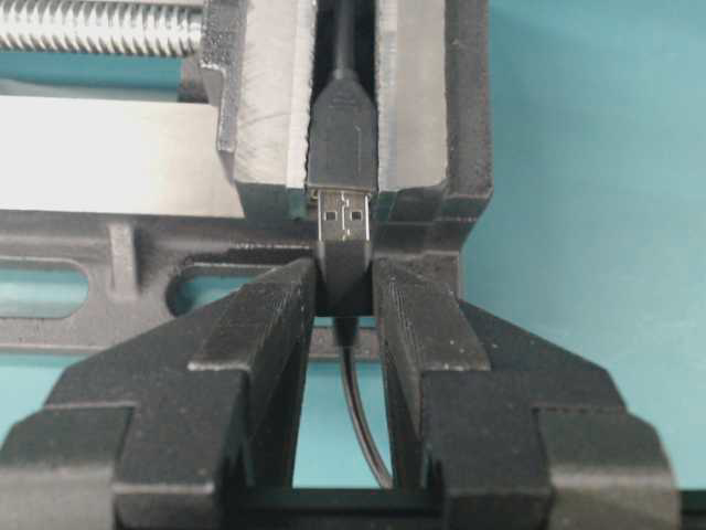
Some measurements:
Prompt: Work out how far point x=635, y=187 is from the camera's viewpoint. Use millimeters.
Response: about 247 mm

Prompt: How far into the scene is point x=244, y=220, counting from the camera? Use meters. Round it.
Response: about 0.19 m

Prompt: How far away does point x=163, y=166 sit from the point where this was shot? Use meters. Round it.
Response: about 0.19 m

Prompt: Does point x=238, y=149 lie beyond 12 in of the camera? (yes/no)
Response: no

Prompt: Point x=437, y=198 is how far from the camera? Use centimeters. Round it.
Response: about 18 cm

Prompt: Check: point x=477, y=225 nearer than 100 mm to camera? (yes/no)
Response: no

